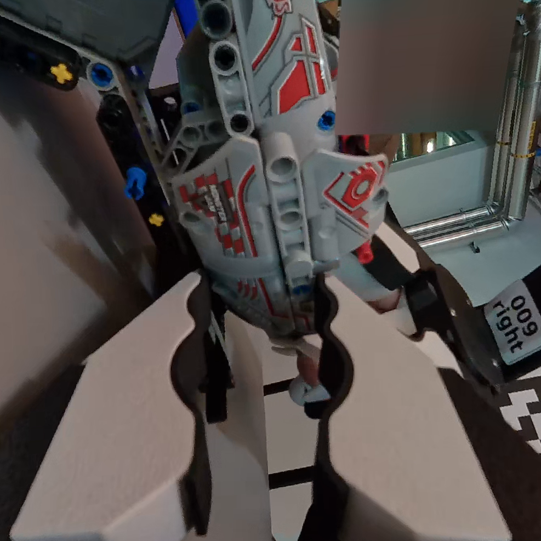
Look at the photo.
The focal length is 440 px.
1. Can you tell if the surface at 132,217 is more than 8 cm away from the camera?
yes
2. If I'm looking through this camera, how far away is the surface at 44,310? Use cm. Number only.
11.1
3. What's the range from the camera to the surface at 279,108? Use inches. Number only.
4.3
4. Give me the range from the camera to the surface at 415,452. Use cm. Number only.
7.3
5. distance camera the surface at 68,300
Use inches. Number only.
4.9
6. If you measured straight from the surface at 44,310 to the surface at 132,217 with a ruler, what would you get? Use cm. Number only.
8.2
